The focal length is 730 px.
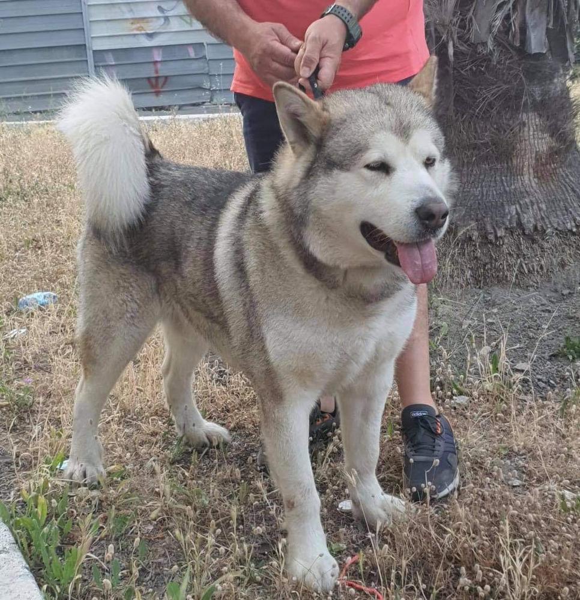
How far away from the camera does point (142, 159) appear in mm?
2855

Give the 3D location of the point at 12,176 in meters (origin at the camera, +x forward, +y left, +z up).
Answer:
(6.75, 2.56, 1.15)

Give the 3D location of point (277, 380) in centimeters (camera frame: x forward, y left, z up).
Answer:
(227, 4, -25)

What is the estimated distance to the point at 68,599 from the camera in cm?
218

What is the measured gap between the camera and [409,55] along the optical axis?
2.90 meters

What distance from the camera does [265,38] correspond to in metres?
2.54

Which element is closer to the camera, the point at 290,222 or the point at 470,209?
the point at 290,222

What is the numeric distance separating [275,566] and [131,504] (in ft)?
2.27

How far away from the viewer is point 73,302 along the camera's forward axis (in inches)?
168

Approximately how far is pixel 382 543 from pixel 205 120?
7.77 m

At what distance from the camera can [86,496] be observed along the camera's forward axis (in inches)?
106

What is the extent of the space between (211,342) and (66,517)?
2.67 feet

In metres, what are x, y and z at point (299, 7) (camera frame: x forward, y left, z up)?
(2.80, -0.04, 1.12)

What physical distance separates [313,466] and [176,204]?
1189 mm

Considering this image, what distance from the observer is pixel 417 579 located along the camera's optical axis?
2225mm

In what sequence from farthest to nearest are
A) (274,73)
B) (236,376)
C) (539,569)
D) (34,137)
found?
(34,137) > (236,376) > (274,73) > (539,569)

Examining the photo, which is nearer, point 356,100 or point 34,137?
point 356,100

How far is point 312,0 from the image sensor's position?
2787 mm

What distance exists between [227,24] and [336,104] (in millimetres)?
706

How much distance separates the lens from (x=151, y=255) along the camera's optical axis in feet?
9.13

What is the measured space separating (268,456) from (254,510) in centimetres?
42

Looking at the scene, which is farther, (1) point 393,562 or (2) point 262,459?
(2) point 262,459

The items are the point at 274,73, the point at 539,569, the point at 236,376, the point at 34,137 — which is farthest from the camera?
the point at 34,137
